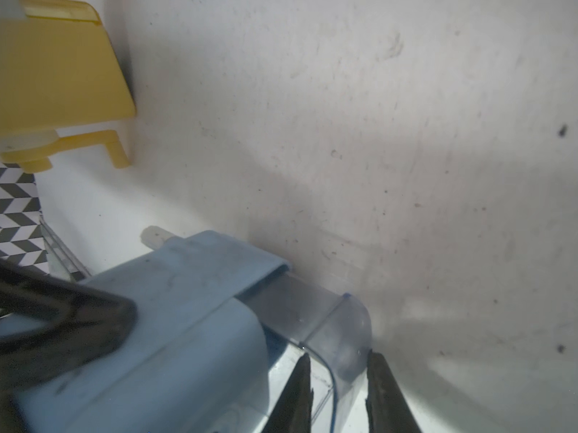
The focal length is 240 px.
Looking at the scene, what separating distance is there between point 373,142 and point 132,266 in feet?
0.348

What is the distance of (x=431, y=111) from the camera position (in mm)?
70

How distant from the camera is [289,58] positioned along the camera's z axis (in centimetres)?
10.0

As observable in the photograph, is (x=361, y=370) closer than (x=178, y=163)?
Yes

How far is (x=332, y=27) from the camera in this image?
0.086 m

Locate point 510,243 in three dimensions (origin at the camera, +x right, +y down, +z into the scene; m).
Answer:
(0.064, 0.007, 0.062)

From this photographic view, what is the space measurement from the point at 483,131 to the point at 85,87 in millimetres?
215

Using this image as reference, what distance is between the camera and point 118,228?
0.842 ft

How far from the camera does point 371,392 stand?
0.073 m

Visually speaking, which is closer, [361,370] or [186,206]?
[361,370]

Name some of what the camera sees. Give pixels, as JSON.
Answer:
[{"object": "clear tray", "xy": [310, 311]}]

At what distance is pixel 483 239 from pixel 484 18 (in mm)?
56

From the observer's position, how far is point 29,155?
176 millimetres

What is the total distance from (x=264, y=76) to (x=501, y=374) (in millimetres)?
136

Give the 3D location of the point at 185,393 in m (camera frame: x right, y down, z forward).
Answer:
(-0.028, 0.046, 0.069)

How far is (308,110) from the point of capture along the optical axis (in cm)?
9.8

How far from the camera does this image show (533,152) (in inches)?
2.21
